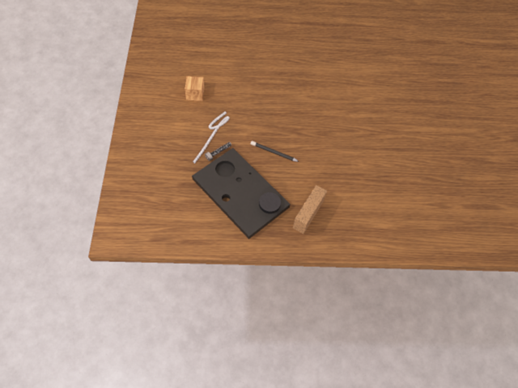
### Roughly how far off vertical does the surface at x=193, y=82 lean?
90°

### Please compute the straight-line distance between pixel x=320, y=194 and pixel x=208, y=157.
30 cm

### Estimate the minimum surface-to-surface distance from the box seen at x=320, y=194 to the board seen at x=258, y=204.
3 cm

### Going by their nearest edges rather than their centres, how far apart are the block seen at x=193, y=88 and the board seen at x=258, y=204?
19 cm

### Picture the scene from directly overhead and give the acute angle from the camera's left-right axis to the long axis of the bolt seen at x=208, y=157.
38°

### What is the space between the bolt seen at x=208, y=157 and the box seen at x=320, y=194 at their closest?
25 cm

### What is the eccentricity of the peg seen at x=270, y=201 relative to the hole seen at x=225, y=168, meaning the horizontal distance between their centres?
15 cm

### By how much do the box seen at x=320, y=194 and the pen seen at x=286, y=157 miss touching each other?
10 cm

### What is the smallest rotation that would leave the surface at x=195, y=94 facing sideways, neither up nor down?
0°

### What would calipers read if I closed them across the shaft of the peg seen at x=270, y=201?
5 cm

